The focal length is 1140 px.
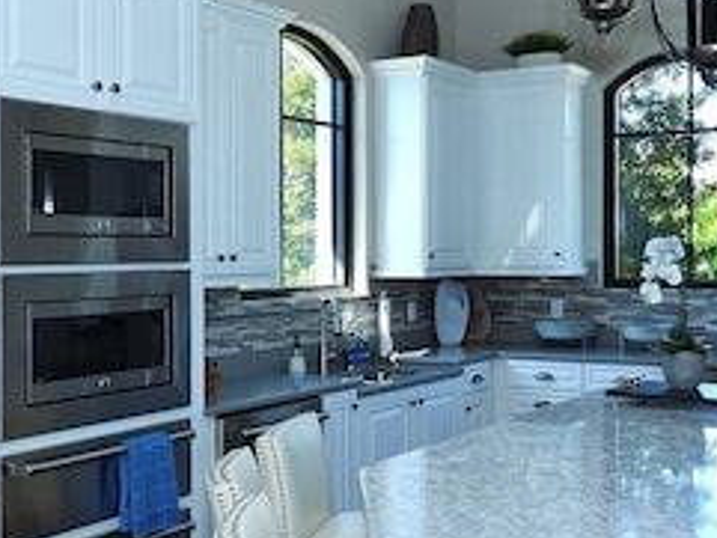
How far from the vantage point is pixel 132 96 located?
3741mm

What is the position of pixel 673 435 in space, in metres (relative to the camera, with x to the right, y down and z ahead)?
(0.83, 0.44, 2.90)

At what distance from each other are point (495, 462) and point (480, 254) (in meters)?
3.60

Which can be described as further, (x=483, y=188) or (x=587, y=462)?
(x=483, y=188)

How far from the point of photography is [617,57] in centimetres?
617

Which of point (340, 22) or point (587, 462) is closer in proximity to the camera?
point (587, 462)

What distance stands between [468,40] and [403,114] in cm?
110

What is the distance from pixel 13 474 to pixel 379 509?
1536 mm

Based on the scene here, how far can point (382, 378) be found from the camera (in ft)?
16.5

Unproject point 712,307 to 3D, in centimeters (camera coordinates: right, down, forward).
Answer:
(184, 20, 575)

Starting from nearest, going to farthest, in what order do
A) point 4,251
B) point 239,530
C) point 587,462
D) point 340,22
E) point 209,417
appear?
1. point 239,530
2. point 587,462
3. point 4,251
4. point 209,417
5. point 340,22

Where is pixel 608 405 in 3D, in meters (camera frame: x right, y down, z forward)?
(0.78, 0.43, 3.47)

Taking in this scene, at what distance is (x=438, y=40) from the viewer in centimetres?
630

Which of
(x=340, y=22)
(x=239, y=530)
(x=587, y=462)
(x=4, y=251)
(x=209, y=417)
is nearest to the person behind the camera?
(x=239, y=530)

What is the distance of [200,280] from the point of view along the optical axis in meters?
4.02

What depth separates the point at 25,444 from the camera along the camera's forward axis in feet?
11.1

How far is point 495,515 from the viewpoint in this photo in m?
2.06

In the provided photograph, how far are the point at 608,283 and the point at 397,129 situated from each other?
143cm

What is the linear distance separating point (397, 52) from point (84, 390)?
3.12 meters

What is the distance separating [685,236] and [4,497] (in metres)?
3.84

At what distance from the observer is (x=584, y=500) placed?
84.8 inches

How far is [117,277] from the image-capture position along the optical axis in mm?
3666
